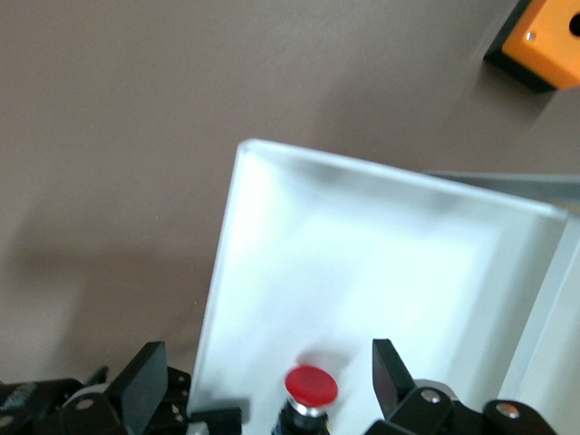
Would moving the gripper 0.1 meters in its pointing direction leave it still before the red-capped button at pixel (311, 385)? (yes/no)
No
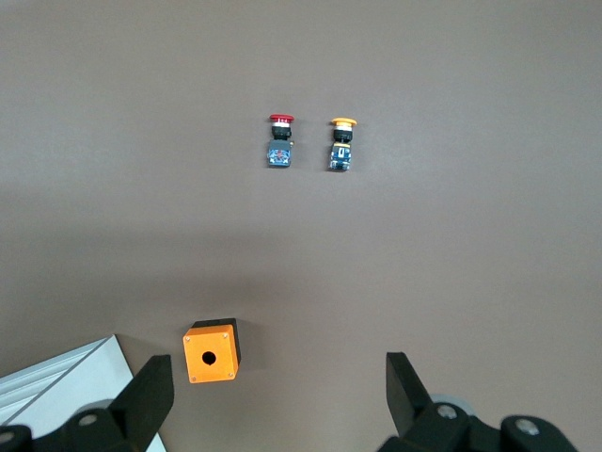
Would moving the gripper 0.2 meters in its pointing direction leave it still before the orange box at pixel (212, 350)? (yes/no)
Yes
